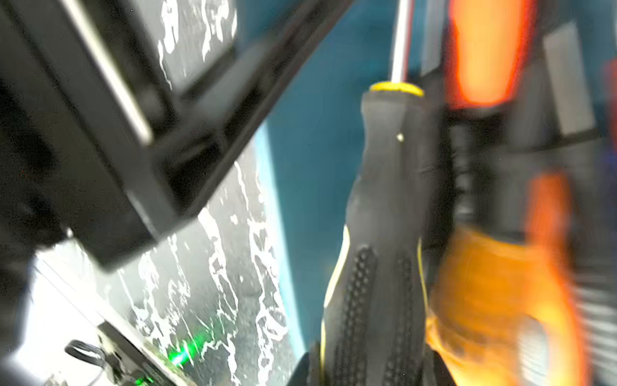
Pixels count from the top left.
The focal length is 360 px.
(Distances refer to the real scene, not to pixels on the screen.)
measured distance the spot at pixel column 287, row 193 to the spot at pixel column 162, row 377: 36 cm.
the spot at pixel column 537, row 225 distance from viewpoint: 10 cm.
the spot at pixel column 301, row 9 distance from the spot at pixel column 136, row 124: 4 cm.
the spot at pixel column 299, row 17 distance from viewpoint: 8 cm.
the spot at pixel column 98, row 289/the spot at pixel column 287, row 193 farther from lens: The spot at pixel column 98, row 289.
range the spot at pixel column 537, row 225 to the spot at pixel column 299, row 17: 9 cm.
